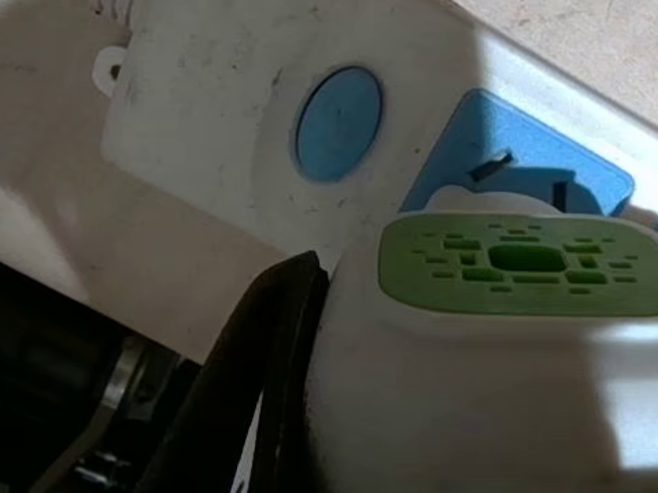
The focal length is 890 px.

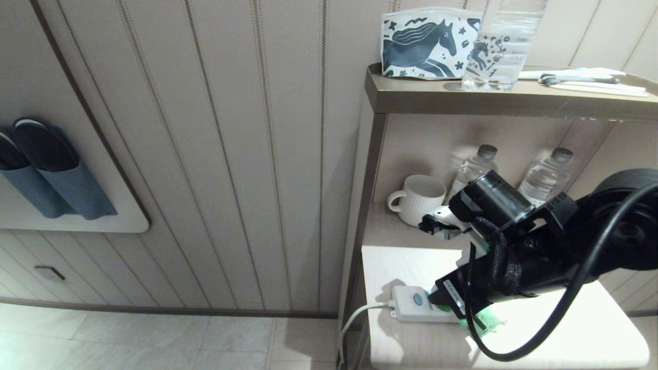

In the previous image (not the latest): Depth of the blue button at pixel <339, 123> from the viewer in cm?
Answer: About 16.2 cm
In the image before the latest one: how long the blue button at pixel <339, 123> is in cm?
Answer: About 2.1 cm
